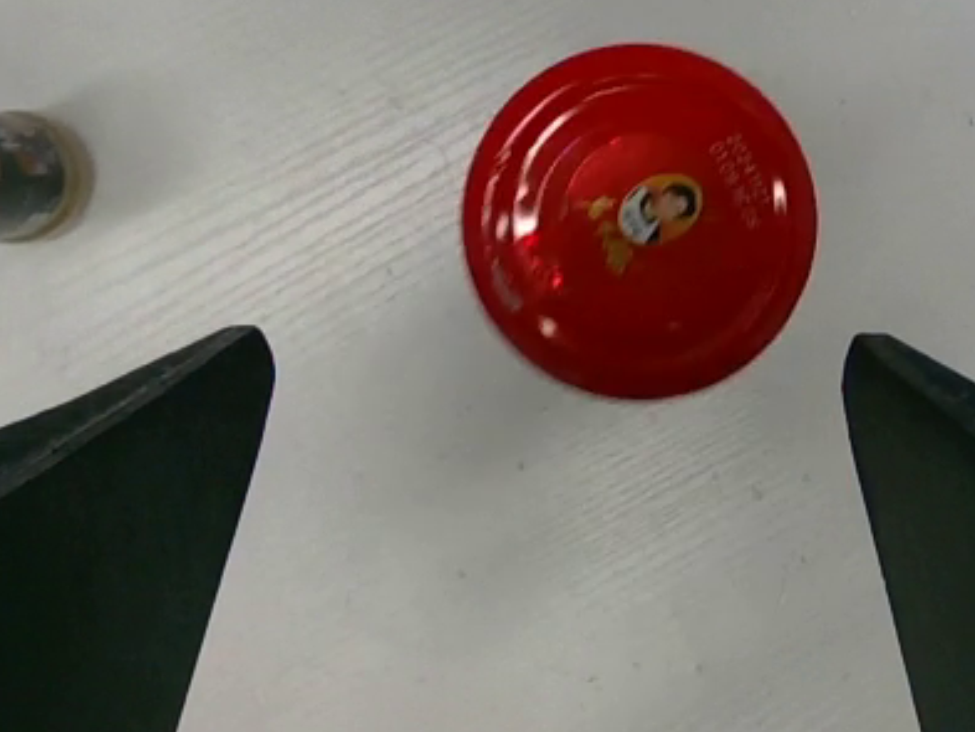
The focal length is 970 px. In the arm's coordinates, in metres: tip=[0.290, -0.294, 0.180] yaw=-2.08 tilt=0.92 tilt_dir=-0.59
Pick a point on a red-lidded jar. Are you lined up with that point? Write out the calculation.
Red-lidded jar: pixel (638, 219)
Where the gripper would land if lowered vertically: (548, 342)
Gap right in the picture ≈ 0.016 m
Gap up in the picture ≈ 0.023 m
Picture right, in the arm's axes = (cos(yaw), sin(yaw)) = (cos(-2.08), sin(-2.08)) = (-0.487, -0.873)
Picture up, in the arm's axes = (-sin(yaw), cos(yaw)) = (0.873, -0.487)
Move = gap right × picture right + gap up × picture up = 0.016 × (-0.487, -0.873) + 0.023 × (0.873, -0.487) = (0.012, -0.025) m
New position = tip + move = (0.290, -0.294) + (0.012, -0.025) = (0.302, -0.319) m
Distance to move = √(0.012² + (-0.025)²) = 0.028 m
Lined up (within 0.02 m)? 0.028 ≥ 0.02, so no
